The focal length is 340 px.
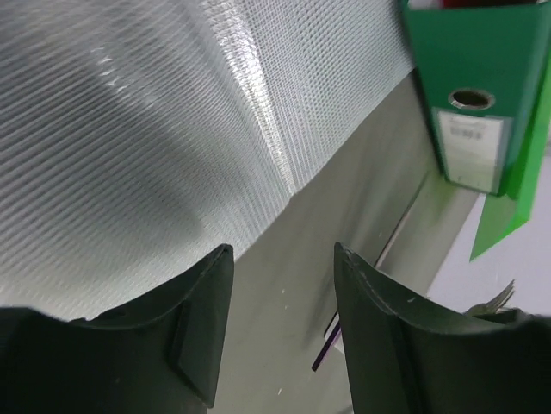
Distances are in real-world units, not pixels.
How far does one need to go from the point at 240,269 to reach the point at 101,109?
119 mm

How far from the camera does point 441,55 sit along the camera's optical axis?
21.2 centimetres

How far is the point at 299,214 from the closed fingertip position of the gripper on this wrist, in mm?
73

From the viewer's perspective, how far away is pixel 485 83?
219 mm

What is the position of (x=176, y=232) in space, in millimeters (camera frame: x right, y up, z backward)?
(-46, -11, -148)

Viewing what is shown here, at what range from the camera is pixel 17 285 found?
0.108 m

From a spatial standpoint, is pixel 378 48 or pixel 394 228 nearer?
pixel 378 48

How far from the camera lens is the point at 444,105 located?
265 millimetres

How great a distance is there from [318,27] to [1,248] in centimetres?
15.4

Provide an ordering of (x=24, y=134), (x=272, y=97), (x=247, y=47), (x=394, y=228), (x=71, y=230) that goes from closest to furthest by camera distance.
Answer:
(x=24, y=134) < (x=71, y=230) < (x=247, y=47) < (x=272, y=97) < (x=394, y=228)

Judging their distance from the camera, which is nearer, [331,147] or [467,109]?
[331,147]

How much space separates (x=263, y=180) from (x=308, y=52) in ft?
0.219

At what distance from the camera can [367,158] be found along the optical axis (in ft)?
0.850

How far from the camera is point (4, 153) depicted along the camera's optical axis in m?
0.091

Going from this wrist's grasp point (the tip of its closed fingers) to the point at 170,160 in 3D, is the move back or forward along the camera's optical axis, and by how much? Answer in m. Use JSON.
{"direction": "back", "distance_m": 0.019}

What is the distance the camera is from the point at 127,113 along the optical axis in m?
0.111

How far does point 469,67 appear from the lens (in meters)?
0.212

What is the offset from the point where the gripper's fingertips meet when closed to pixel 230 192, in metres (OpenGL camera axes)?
(-0.025, 0.026, -0.013)

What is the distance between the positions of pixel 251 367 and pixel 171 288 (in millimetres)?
197

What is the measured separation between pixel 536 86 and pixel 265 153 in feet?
0.598

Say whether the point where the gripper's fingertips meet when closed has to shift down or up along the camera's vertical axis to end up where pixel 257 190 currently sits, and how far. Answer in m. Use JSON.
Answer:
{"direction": "up", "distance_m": 0.028}

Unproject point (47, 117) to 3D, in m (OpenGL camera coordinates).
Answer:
(-0.066, 0.026, -0.095)

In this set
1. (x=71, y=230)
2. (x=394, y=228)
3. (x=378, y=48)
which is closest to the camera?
(x=71, y=230)

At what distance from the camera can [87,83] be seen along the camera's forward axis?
0.324ft

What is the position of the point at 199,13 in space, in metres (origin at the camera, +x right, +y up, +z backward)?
(-0.028, 0.067, -0.115)

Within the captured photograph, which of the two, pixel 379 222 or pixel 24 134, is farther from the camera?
pixel 379 222

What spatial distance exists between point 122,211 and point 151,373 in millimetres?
78
